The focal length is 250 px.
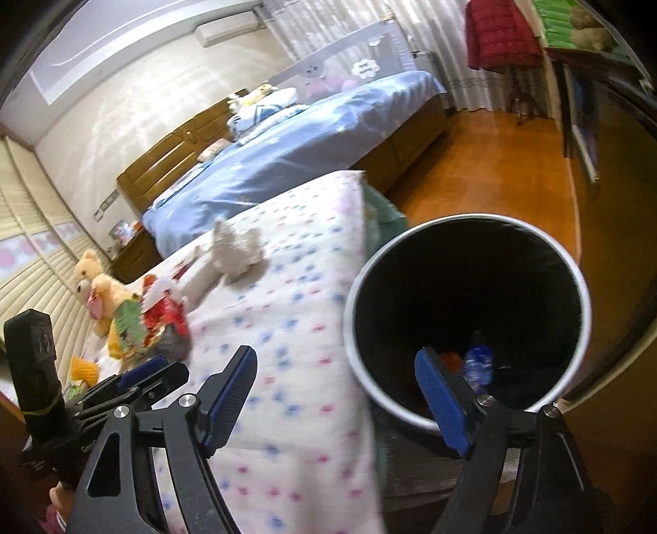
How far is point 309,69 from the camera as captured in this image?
1.632m

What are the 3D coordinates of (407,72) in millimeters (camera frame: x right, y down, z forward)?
(455, -1298, 1120)

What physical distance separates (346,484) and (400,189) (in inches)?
49.51

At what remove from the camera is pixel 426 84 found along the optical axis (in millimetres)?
1092

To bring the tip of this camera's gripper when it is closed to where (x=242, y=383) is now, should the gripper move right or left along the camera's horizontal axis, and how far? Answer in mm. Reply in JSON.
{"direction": "left", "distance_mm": 38}

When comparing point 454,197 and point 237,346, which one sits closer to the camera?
point 237,346

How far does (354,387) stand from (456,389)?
9.2 cm

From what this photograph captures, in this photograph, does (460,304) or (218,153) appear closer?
(460,304)

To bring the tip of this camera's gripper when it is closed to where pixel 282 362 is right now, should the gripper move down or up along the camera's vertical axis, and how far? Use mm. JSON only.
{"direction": "down", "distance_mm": 24}

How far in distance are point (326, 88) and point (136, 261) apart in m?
2.271

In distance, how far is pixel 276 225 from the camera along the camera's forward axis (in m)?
0.339

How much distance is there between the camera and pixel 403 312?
0.260 metres

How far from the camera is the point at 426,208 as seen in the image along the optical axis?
1005 mm

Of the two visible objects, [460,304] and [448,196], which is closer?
[460,304]

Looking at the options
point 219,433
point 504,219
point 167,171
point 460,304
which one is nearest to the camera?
point 219,433

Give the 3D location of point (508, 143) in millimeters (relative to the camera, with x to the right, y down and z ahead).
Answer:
(1066, -852, 1101)

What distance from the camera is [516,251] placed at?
0.201 meters

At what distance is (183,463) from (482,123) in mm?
2217

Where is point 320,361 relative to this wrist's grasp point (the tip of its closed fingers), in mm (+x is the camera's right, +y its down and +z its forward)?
(-10, 18, 42)

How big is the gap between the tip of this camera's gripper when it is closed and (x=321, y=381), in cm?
4.4

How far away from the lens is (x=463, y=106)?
1.687m

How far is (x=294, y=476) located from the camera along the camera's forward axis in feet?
0.392

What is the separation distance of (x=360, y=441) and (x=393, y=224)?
0.407 meters

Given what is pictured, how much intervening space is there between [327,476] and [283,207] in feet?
1.149

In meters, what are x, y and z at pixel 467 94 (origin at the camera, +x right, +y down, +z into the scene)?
(1.193, -1.680, 1.556)

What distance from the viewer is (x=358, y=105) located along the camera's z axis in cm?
86.4

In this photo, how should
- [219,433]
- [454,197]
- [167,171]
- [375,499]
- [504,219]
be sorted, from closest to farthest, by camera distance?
[219,433] → [375,499] → [504,219] → [454,197] → [167,171]
